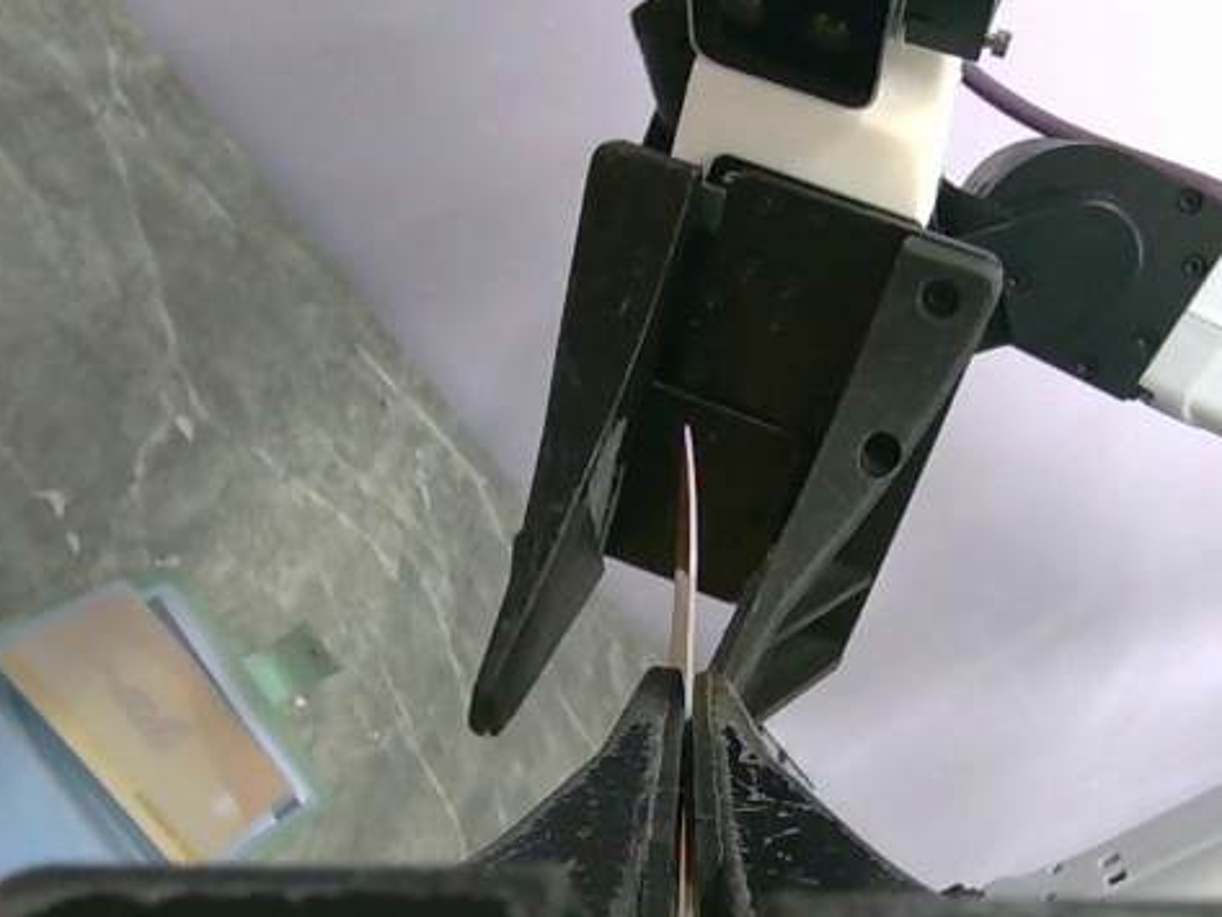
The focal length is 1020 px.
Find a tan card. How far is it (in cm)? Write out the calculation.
Position in the image: (104, 672)
Edge pixels: (57, 618), (247, 833)
Span in pixels = √((247 - 57)² + (833 - 618)²) = 287 px
Physical span ≈ 8.8 cm
Depth = focal length × physical span / span in pixels = 1020 × 8.8 / 287 = 31.3 cm
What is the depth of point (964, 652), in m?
0.685
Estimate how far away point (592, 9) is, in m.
0.531
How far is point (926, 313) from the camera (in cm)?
19.9
